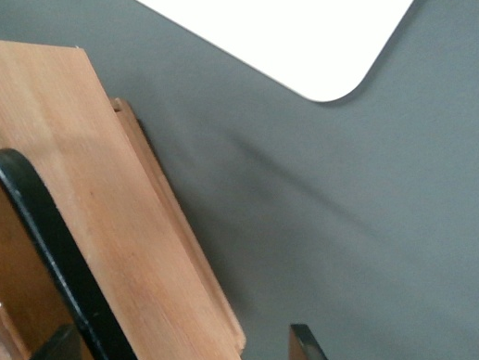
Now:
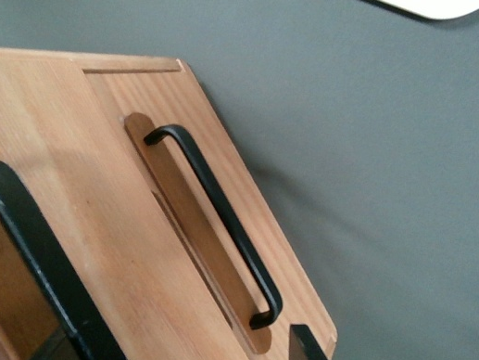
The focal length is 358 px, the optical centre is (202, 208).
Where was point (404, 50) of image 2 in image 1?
[293, 117]
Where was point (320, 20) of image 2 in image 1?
[230, 83]
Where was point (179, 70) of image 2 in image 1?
[119, 109]
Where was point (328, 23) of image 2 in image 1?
[237, 87]
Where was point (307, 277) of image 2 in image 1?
[220, 293]
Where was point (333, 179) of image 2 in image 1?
[240, 214]
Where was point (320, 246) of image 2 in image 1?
[231, 268]
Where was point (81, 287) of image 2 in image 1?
moved
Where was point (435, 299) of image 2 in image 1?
[318, 318]
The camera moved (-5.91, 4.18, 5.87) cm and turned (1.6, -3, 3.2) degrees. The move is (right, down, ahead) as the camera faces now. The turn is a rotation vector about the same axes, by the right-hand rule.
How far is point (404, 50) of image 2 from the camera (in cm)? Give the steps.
Same point in image 1: (293, 117)
Lens distortion: small
Corrected for the turn = (293, 117) rotated by (-1.6, 3, -3.2) degrees = (308, 121)
Shift in x = 308 − 404 = -96 px
Pixels from centre = 308 − 202 = 106 px
Depth = (focal length × move right − pixels from centre × move ahead) / shift = (358 × (-5.91) − 106 × 5.87) / (-96) = (-2115.78 − 622.22) / (-96) = -2738 / (-96) = 28.5 cm
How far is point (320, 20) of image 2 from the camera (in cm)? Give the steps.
Same point in image 1: (230, 83)
Lens distortion: small
Corrected for the turn = (230, 83) rotated by (-1.6, 3, -3.2) degrees = (242, 92)
Shift in x = 242 − 320 = -78 px
Pixels from centre = 242 − 202 = 40 px
Depth = (focal length × move right − pixels from centre × move ahead) / shift = (358 × (-5.91) − 40 × 5.87) / (-78) = (-2115.78 − 234.8) / (-78) = -2350.58 / (-78) = 30.1 cm
